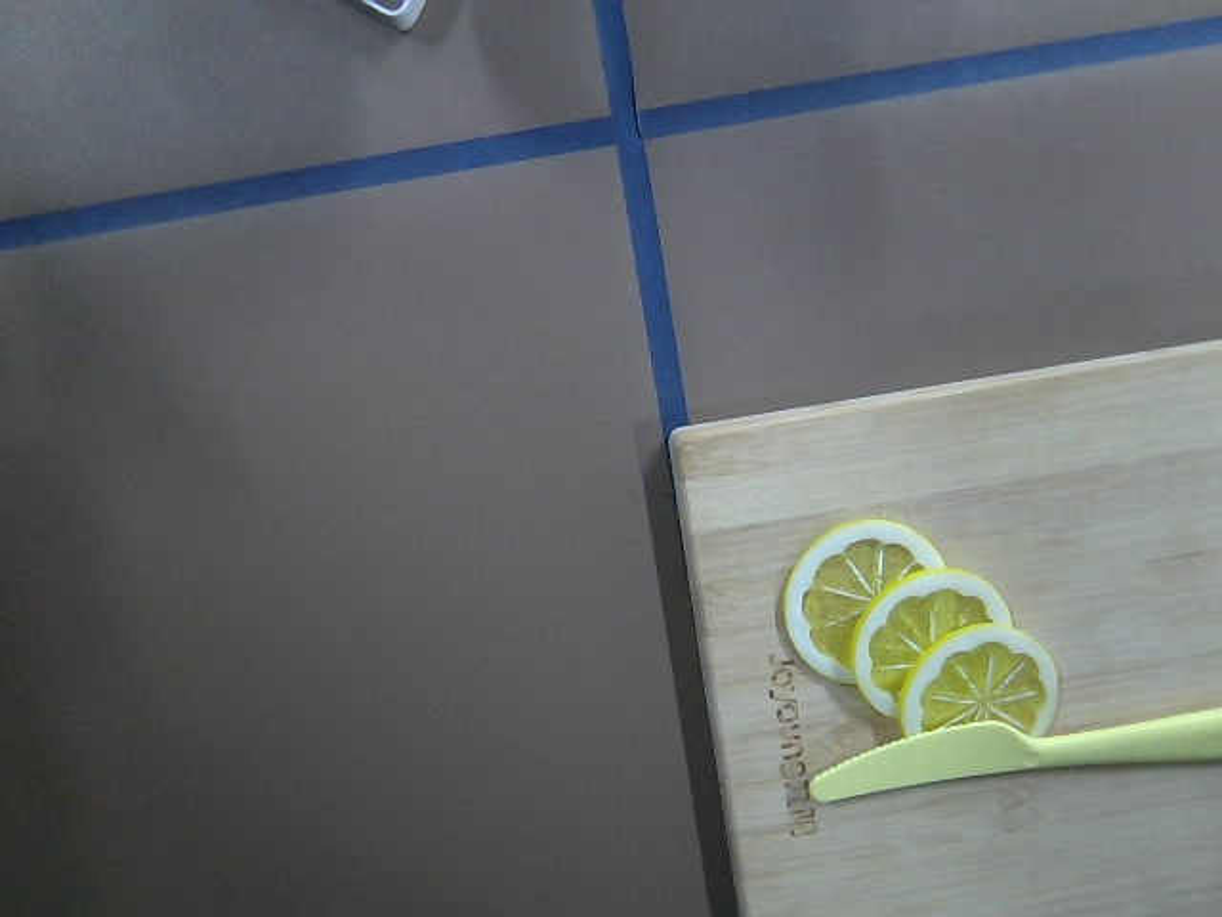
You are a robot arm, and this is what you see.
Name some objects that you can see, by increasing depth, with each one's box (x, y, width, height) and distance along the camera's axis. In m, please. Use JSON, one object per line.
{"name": "yellow lemon slice", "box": [850, 567, 162, 149], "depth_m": 0.305}
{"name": "yellow lemon slice", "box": [781, 520, 162, 164], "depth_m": 0.309}
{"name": "yellow lemon slice", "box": [897, 623, 163, 113], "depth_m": 0.309}
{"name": "wooden cutting board", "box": [670, 342, 552, 575], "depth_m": 0.310}
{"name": "light green plastic knife", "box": [810, 709, 412, 93], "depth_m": 0.313}

